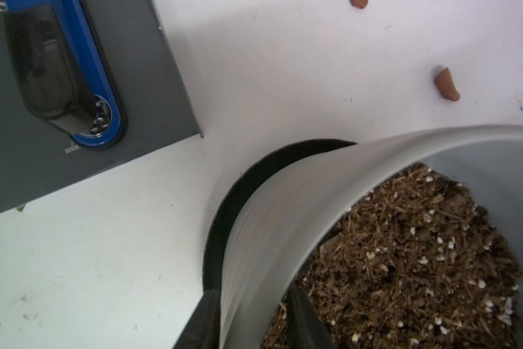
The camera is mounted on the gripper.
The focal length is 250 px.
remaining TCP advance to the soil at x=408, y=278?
about 0.052 meters
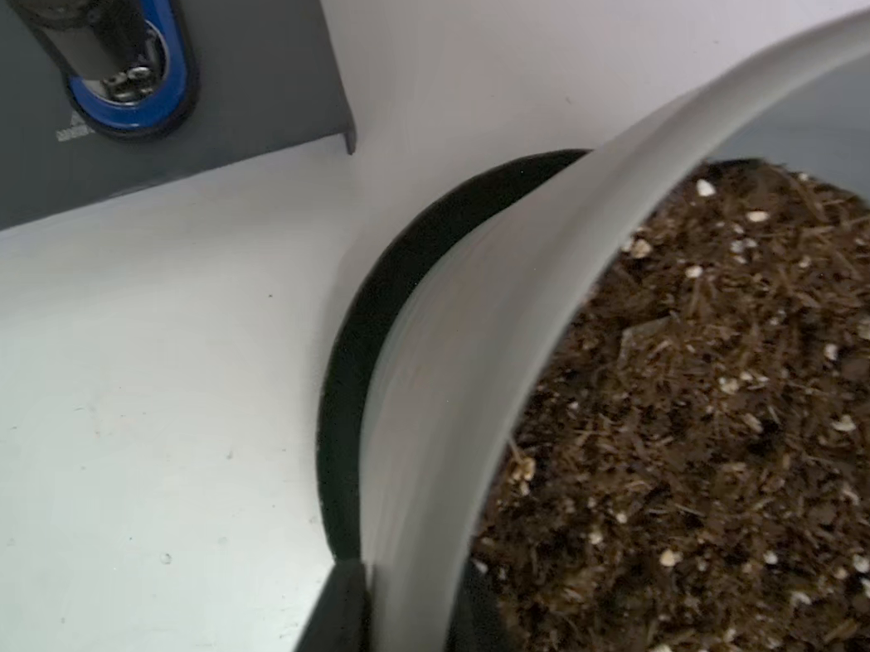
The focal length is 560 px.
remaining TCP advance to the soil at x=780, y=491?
about 0.041 meters
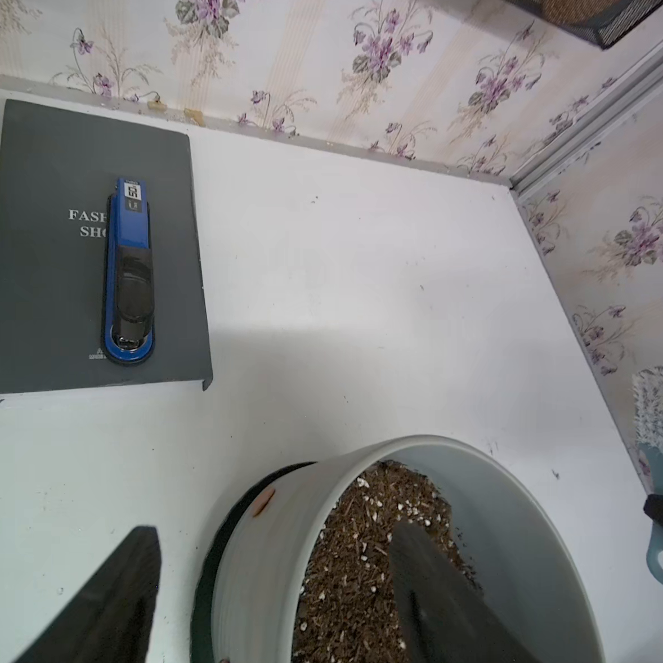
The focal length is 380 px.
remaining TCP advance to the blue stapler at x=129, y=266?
about 0.208 meters
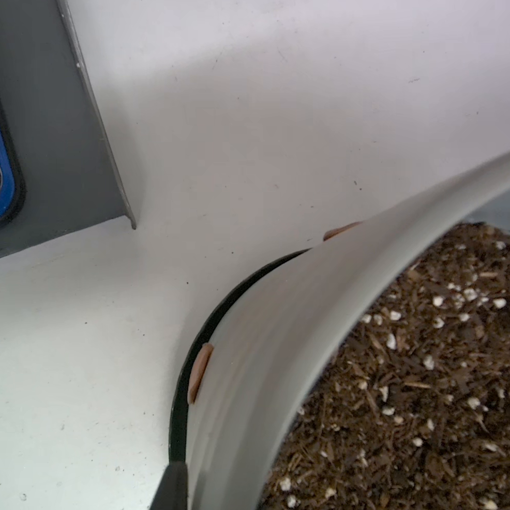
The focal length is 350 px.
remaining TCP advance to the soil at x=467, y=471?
about 0.022 meters
